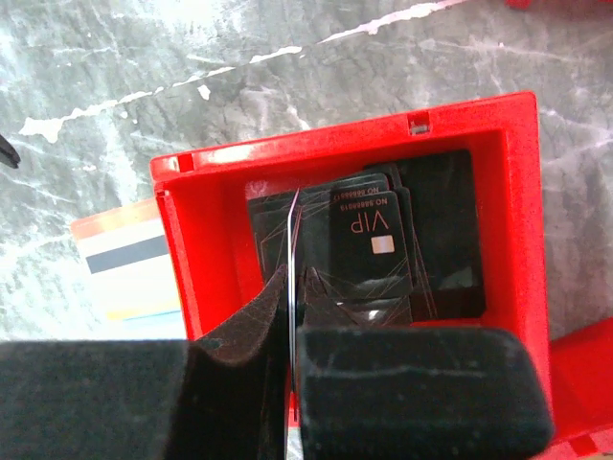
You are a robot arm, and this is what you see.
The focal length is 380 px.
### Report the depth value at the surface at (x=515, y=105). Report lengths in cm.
11.3

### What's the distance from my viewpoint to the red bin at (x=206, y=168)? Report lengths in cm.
14.5

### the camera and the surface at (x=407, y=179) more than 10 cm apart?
Yes

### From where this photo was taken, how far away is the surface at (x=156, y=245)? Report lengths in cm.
24.1

